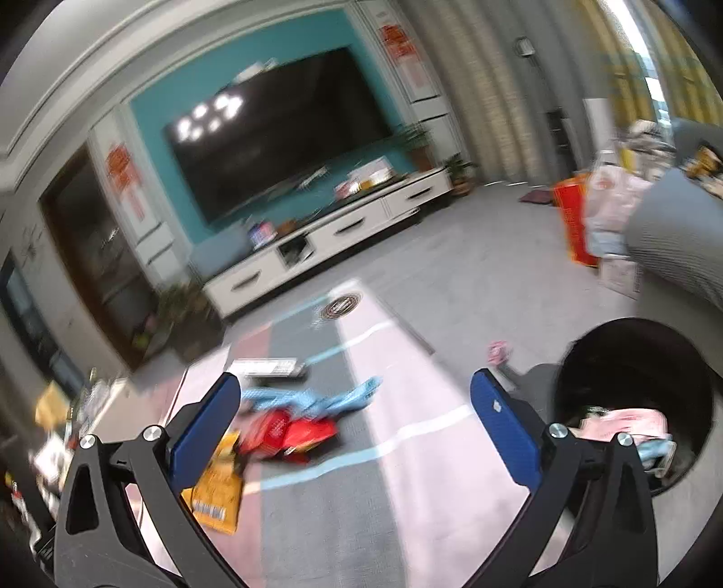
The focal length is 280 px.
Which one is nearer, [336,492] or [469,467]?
[469,467]

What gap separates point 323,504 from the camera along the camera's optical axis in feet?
0.74

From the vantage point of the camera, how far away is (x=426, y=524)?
0.17 m

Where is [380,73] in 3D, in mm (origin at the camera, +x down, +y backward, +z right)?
(-1922, -1862, 196)

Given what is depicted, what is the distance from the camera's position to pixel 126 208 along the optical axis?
65.51 inches

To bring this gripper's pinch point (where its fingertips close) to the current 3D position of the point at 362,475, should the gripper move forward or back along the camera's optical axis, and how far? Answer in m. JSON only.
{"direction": "forward", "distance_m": 0.114}

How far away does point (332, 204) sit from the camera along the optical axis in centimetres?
210.6

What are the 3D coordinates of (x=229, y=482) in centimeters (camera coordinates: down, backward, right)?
(23.2, -25.9, -15.8)

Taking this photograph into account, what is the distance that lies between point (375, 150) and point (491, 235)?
1.23 meters

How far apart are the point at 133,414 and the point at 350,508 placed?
512 mm

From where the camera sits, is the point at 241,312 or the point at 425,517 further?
the point at 241,312

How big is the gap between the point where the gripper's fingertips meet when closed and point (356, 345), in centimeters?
31.4

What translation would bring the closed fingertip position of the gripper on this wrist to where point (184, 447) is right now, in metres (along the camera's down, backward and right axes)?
(0.009, 0.068, -0.052)

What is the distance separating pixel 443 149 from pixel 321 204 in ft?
4.10

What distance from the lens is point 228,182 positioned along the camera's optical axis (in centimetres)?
185.8

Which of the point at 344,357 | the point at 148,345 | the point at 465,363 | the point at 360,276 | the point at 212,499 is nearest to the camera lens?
the point at 212,499

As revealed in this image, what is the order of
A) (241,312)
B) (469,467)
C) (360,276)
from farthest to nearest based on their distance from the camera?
(241,312) → (360,276) → (469,467)

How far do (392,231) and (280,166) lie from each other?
39.82 inches

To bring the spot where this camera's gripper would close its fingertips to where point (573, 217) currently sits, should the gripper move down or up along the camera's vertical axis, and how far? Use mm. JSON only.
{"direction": "up", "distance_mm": 341}

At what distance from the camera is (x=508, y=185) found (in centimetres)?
210.1

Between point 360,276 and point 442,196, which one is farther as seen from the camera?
point 442,196

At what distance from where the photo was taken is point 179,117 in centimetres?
155.5

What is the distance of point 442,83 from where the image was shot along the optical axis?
200.3 cm

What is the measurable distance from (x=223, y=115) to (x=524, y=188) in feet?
8.16

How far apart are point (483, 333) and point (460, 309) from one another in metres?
0.18

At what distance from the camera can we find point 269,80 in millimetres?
1640

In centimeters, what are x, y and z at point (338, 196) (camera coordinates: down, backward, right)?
(-78.4, -214.1, -15.6)
